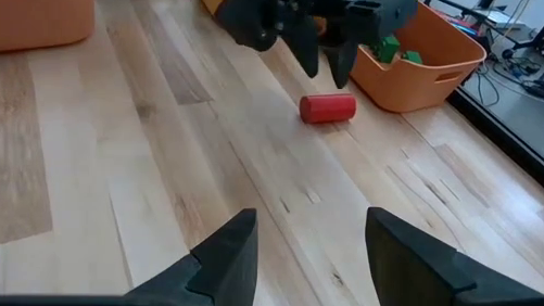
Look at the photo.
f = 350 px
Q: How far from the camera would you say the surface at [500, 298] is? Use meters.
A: 0.054 m.
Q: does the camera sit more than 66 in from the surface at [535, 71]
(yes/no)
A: Yes.
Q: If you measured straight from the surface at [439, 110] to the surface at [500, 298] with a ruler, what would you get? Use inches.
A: 18.4 in.
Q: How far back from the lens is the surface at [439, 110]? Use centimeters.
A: 47.4 cm.
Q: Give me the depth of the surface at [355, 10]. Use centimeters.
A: 25.7 cm.
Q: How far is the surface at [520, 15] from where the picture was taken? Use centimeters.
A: 302.2 cm.
